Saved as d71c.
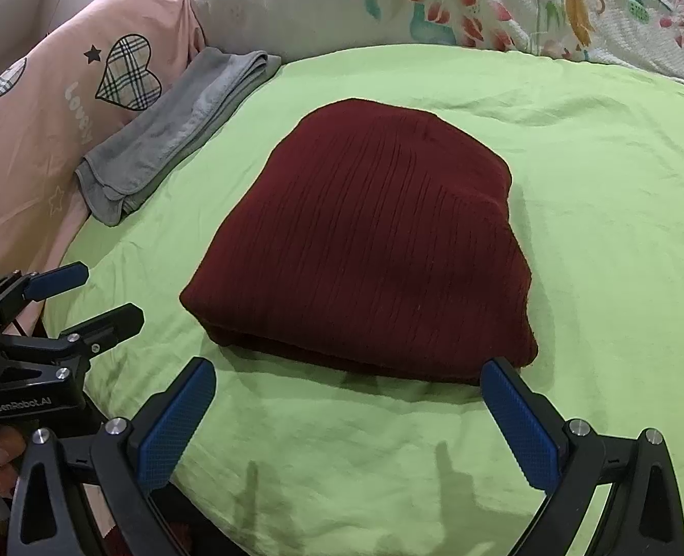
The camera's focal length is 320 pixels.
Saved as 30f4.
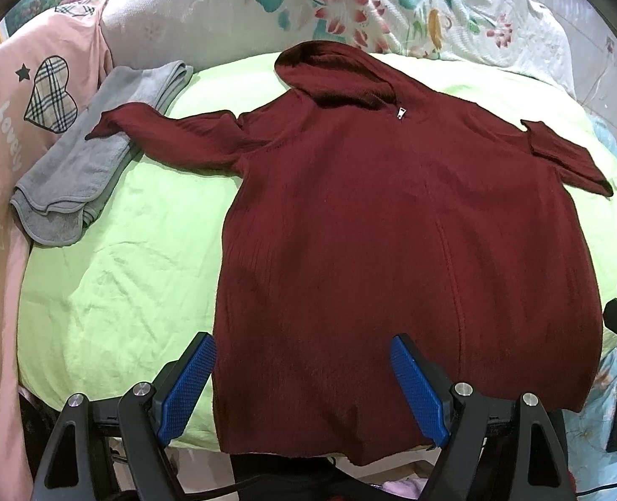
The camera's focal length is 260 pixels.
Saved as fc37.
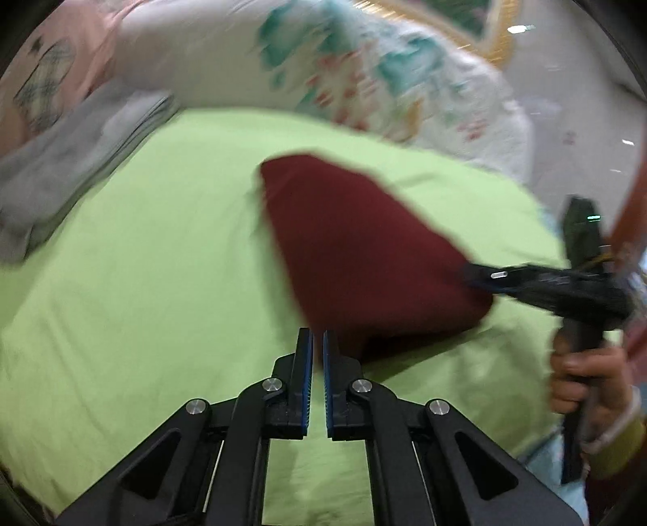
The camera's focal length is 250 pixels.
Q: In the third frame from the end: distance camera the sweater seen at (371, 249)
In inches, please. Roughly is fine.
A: about 7 inches
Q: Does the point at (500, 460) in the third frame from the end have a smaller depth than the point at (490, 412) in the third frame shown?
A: yep
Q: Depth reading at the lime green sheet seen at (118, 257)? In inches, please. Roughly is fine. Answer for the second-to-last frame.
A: about 10 inches
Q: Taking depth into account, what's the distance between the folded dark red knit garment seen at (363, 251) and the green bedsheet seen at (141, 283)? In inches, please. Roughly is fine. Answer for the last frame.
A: about 8 inches
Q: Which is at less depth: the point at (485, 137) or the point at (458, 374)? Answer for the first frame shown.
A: the point at (458, 374)
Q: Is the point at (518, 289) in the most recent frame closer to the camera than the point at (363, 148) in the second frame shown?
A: yep
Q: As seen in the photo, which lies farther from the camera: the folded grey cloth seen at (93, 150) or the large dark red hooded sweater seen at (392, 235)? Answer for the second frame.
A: the folded grey cloth
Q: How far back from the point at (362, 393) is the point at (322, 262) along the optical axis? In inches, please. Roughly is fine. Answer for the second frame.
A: about 2 inches
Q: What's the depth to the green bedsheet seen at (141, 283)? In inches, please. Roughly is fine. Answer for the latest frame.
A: about 7 inches
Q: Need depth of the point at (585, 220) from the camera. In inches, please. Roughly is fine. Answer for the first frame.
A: about 8 inches
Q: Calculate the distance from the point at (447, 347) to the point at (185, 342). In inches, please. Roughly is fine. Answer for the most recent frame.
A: about 9 inches
